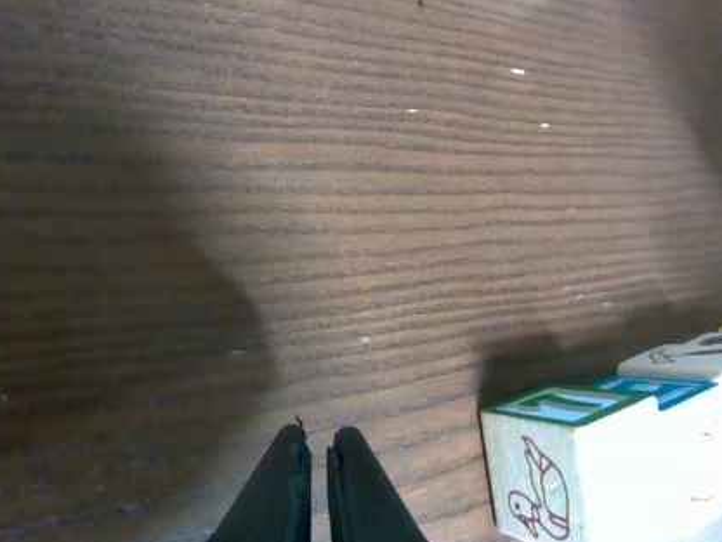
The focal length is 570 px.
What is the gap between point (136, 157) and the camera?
10.3cm

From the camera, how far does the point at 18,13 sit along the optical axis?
0.304 ft

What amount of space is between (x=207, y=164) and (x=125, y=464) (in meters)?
0.058

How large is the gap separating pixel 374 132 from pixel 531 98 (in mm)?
61

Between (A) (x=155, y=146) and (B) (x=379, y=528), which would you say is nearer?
(B) (x=379, y=528)

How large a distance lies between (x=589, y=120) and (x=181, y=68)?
0.131m

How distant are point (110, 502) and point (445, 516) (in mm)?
78

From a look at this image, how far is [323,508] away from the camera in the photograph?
120 mm

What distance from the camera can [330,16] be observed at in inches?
5.13

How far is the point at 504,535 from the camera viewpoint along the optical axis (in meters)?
0.148

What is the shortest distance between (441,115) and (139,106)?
7.7 centimetres

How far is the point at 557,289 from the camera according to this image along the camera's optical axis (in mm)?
168

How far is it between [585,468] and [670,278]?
0.104 metres

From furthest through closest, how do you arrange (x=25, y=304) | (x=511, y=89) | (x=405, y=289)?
(x=511, y=89) > (x=405, y=289) > (x=25, y=304)

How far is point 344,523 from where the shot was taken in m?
0.068

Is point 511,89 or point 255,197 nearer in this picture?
point 255,197

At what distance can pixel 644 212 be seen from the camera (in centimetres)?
19.7

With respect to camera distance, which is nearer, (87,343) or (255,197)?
(87,343)

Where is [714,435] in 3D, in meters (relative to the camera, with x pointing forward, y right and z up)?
(0.149, 0.089, -0.041)

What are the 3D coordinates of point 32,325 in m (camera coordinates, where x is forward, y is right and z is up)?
(0.091, -0.055, -0.009)

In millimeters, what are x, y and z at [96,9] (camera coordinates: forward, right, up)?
(100, -50, 49)

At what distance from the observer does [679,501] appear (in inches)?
5.50

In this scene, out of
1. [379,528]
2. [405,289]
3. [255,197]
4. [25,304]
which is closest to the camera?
[379,528]
